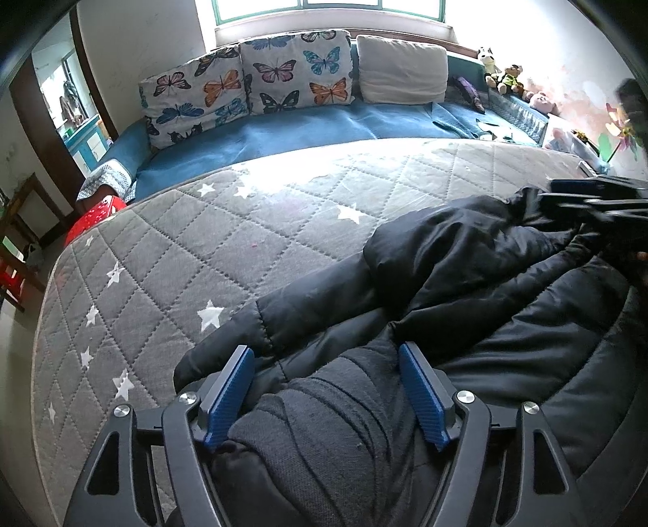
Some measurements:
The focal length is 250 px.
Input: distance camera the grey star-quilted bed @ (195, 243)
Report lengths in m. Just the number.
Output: 0.213
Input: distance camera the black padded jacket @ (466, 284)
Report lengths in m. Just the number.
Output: 0.123
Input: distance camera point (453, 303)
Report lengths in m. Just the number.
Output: 0.120
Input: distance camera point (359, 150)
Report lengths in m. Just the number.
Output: 0.276
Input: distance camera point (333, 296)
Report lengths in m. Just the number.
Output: 0.143
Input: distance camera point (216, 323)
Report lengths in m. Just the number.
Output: 0.170
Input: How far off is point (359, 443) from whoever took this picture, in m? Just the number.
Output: 0.076
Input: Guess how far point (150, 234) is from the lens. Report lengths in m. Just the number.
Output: 0.228
